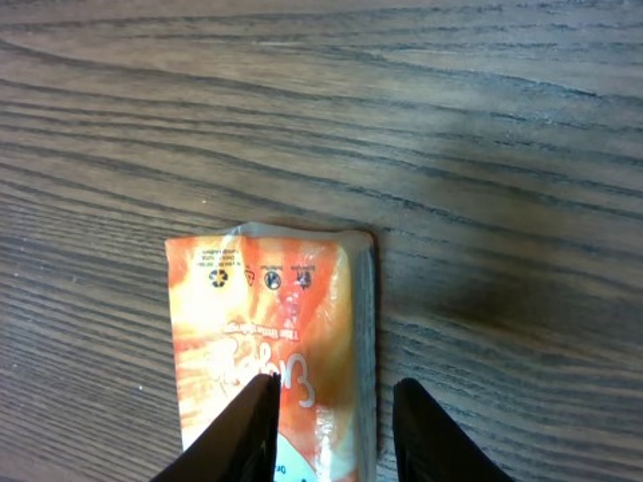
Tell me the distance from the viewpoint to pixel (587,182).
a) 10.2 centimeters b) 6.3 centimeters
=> a
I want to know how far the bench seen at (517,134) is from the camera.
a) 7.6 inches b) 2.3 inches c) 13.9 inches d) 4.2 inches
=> d
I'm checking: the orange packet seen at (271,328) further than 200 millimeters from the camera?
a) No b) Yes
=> a
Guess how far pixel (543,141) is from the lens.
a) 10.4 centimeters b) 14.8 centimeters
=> a
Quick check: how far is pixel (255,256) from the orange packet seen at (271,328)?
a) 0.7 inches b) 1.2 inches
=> a
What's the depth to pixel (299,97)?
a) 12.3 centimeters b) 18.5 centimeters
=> a
